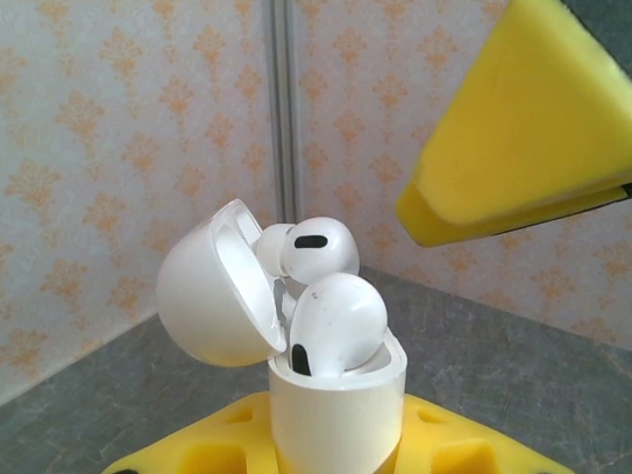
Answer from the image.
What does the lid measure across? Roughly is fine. 17 mm
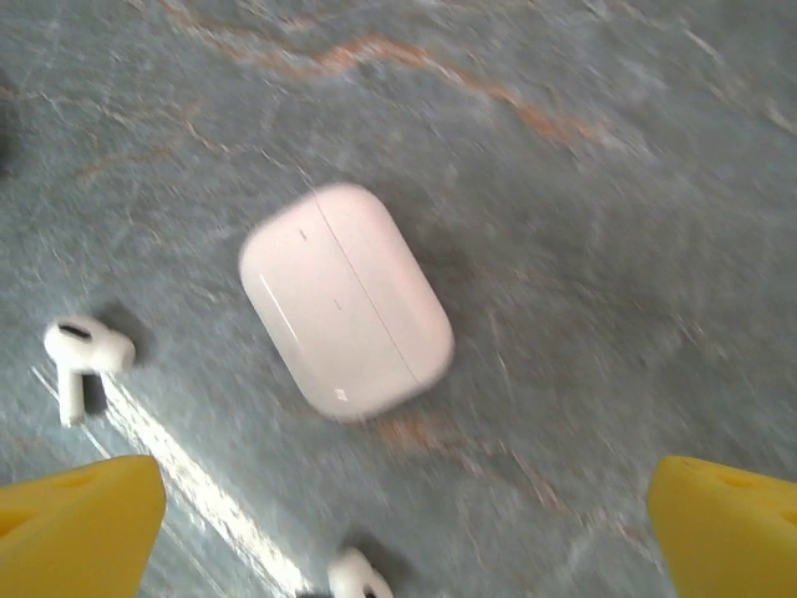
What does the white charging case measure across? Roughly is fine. 43 mm
